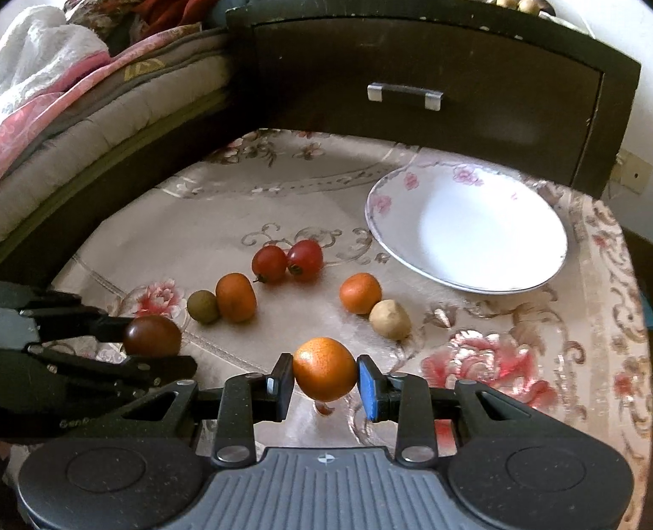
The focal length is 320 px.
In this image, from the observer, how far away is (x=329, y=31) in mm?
298

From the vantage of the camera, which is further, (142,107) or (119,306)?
(142,107)

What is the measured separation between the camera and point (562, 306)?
0.631 feet

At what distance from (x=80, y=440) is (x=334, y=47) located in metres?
0.407

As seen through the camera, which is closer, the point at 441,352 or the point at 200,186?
the point at 441,352

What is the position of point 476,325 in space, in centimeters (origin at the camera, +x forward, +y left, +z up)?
(19.5, -10.3, -4.0)

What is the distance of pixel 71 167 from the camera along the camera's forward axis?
245 mm

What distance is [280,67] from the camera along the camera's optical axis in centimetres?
36.0

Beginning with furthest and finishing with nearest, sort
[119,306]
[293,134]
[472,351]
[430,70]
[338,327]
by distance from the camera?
[293,134] → [430,70] → [119,306] → [338,327] → [472,351]

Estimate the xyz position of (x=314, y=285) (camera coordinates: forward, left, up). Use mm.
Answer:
(236, 9, -16)

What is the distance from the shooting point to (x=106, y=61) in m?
0.269

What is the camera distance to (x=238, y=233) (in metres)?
0.286

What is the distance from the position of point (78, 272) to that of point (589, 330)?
467 mm

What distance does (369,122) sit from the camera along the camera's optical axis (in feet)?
1.187

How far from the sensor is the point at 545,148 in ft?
0.881

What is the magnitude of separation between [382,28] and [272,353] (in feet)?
1.127

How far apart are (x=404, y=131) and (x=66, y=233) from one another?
0.408m
